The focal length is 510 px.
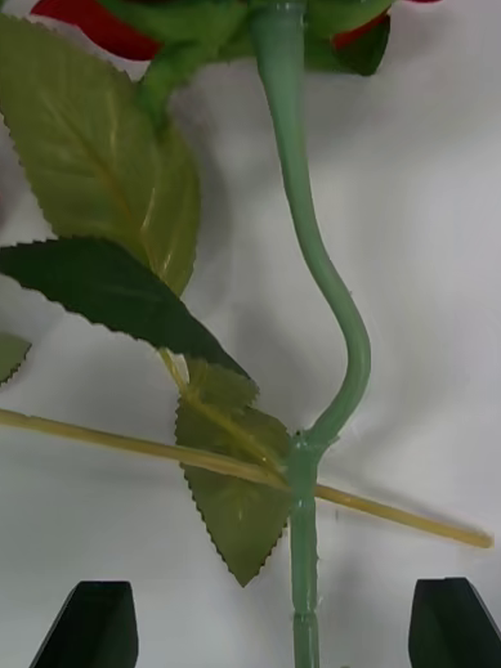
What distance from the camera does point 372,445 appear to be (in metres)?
0.125

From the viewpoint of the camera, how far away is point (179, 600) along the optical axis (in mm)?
141

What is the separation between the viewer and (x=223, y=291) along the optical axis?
0.420 feet

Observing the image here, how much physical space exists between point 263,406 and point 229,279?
33 millimetres

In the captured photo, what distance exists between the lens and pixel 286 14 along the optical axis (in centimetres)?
8.4

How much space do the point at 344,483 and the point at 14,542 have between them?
0.330 ft

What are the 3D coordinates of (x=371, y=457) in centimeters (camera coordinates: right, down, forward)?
(3.0, 3.1, 12.5)

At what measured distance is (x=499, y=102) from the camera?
0.110 metres

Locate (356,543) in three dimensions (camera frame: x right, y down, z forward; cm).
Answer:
(2.7, 5.4, 12.8)

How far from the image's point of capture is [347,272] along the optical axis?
121 millimetres

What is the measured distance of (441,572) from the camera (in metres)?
0.124

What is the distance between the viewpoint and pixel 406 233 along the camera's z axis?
4.61 inches

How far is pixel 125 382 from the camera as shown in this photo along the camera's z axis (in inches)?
5.39

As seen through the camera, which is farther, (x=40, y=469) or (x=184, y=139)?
(x=40, y=469)

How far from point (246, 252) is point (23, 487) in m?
0.095

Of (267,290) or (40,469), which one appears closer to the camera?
(267,290)

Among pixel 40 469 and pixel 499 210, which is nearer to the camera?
pixel 499 210

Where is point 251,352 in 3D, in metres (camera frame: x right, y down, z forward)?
(0.000, 0.005, 0.128)

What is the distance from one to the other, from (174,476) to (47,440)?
0.039 m

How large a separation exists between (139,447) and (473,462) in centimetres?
8.5
